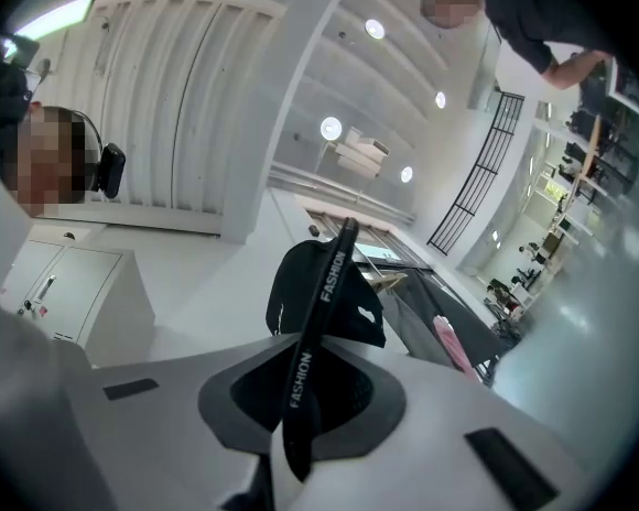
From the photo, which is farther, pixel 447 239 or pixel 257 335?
pixel 447 239

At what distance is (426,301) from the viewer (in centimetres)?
56.7

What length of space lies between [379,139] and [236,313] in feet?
19.43

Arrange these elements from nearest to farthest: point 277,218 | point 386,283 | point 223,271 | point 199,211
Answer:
point 386,283 < point 223,271 < point 199,211 < point 277,218

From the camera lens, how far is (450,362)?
361 millimetres

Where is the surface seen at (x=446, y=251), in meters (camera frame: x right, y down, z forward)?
(4.109, -0.125, 4.689)

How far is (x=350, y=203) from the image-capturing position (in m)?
4.44

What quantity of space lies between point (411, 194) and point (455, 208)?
1761 mm

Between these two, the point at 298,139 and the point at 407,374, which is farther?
the point at 298,139

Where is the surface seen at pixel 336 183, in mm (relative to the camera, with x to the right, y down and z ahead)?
(440, -1810, 3983)

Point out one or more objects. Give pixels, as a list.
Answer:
- black woven strap (327,267)

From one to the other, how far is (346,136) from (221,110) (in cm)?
380.0

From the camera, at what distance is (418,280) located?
62.5 cm

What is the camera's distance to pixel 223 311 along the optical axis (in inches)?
32.98

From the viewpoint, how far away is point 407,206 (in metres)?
5.81

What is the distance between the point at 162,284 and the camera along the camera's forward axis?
0.76 metres

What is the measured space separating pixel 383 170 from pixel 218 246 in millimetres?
5395

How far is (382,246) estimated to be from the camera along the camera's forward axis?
429.5 cm
